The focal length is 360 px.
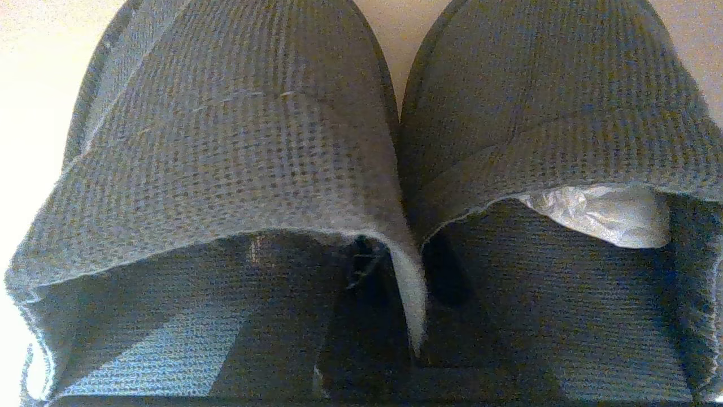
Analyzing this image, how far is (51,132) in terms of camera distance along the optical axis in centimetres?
14.8

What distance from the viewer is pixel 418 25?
157mm
